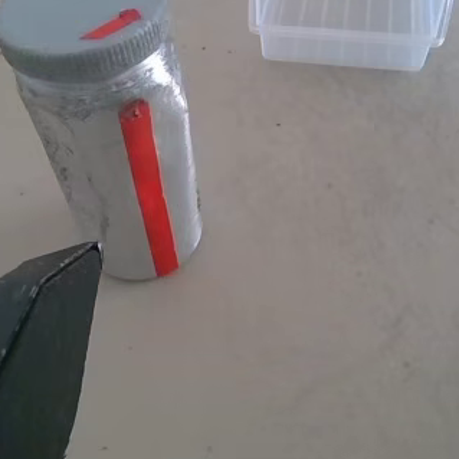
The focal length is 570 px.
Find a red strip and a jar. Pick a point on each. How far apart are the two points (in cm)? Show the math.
Red strip: pixel (135, 115), depth ≈ 17.0 cm
Jar: pixel (81, 29), depth ≈ 15.5 cm
Offset across the image ≈ 2.5 cm
Depth offset = 17.0 − 15.5 = 1.5 cm
Total distance = √(offset across the image² + depth offset²) = √(2.5² + 1.5²) = 2.9 cm
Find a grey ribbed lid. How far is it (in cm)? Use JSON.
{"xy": [45, 17], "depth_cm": 15.8}
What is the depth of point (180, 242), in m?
0.22
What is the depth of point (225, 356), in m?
0.20
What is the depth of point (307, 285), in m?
0.21
